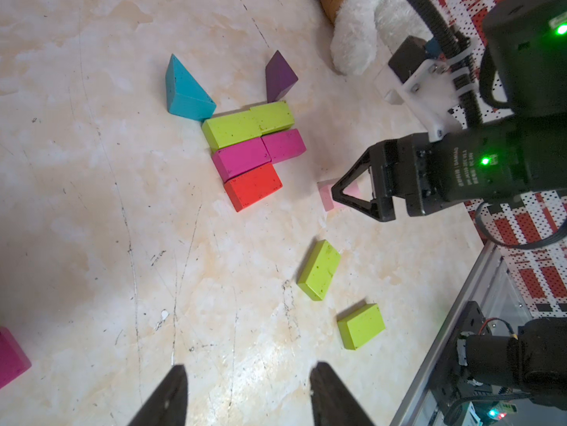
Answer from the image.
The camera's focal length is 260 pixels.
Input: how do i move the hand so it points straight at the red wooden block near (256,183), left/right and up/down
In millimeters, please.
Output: Right: 8 mm, up: 5 mm.
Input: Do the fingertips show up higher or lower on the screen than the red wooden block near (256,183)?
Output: Lower.
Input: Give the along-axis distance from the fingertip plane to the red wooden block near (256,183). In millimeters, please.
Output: 202 mm.
